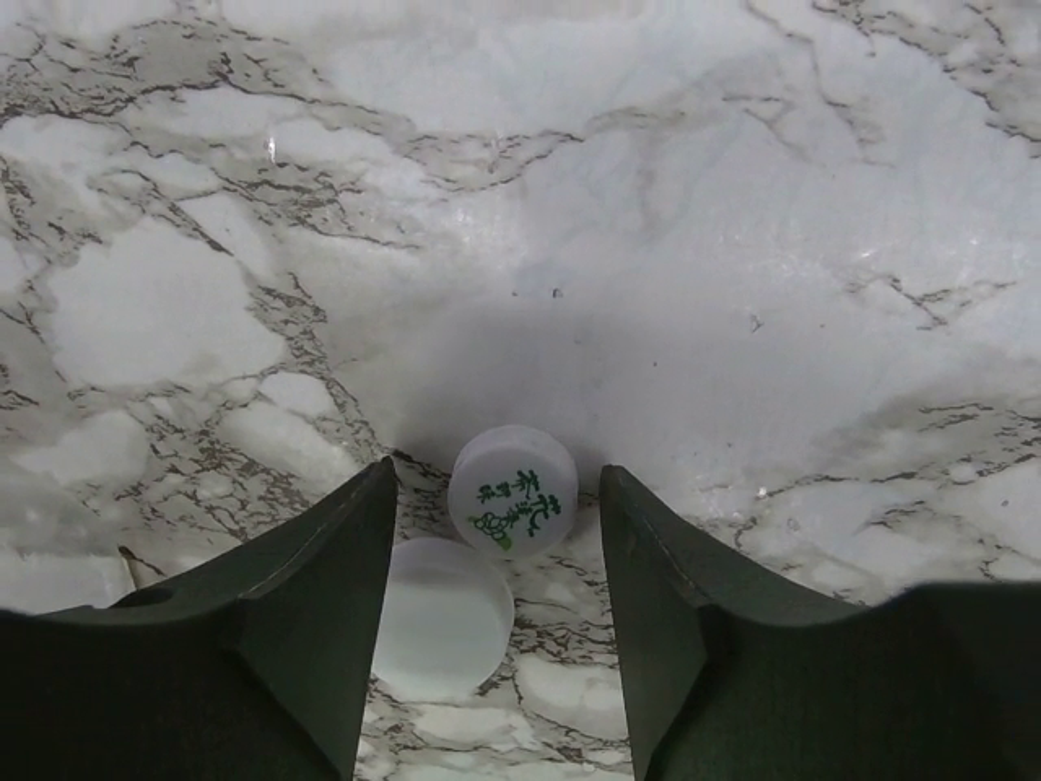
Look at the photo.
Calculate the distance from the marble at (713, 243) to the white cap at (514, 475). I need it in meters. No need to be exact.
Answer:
0.07 m
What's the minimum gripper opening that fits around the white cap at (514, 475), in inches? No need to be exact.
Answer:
1 in
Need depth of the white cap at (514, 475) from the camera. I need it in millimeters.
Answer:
144 mm
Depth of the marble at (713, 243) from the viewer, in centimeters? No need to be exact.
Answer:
14 cm
